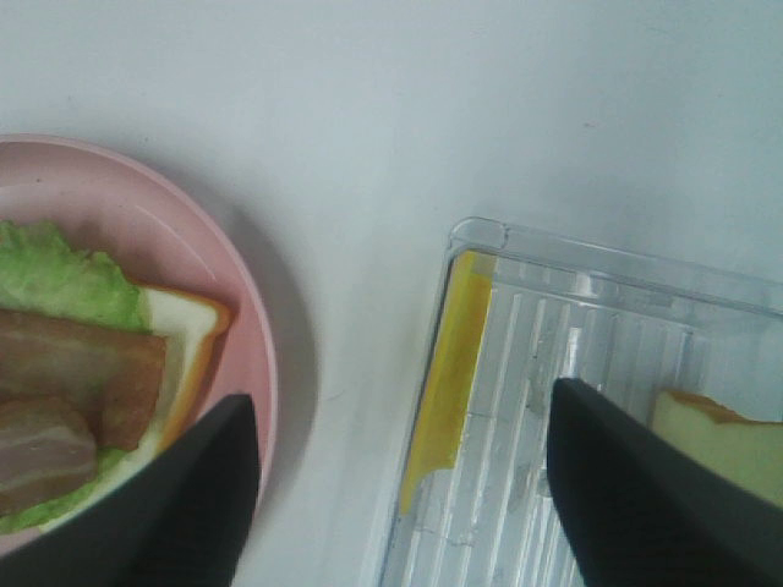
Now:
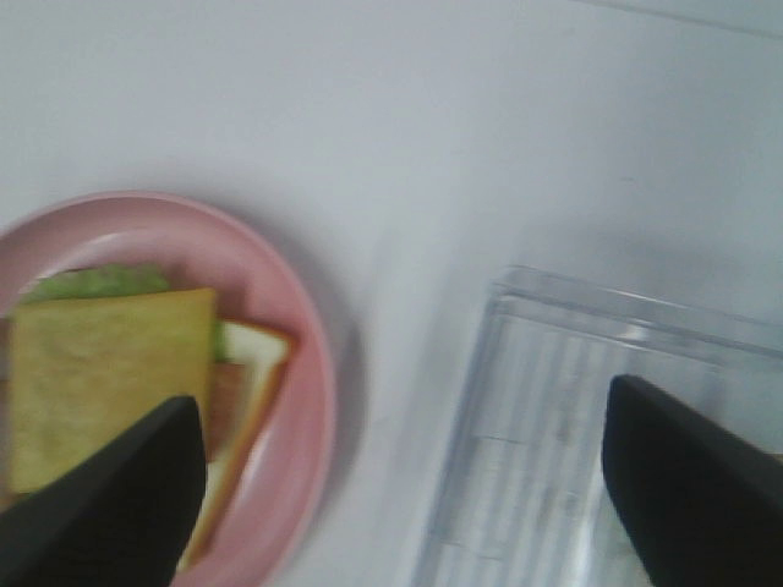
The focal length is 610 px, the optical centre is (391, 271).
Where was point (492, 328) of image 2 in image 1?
[455, 290]
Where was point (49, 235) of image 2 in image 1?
out of view
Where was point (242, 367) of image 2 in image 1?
[168, 339]
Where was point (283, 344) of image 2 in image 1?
[215, 313]
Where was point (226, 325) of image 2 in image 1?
[148, 292]
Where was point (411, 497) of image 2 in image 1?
[369, 482]
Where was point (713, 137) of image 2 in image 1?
[688, 76]
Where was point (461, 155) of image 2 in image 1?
[417, 97]
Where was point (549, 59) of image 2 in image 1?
out of view
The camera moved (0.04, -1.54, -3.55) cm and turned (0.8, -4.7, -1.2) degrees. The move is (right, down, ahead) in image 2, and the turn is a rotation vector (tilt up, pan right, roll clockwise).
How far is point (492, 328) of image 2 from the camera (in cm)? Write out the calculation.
Match in image 1: (455, 290)
Lens distortion: small
Corrected for the turn = (455, 290) rotated by (-0.8, 4.7, 1.2) degrees = (506, 301)
Parallax in y = 301 - 328 = -27 px
Pixels from centre = 301 - 271 = 30 px
Depth = (focal length × move down - pixels from centre × move ahead) / parallax = (610 × (-1.54) - 30 × (-3.55)) / (-27) = (-939.4 - (-106.5)) / (-27) = -832.9 / (-27) = 30.8 cm
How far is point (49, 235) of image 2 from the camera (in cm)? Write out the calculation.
Match in image 1: out of view, so can't triangulate
Estimated depth ≈ 29.3 cm
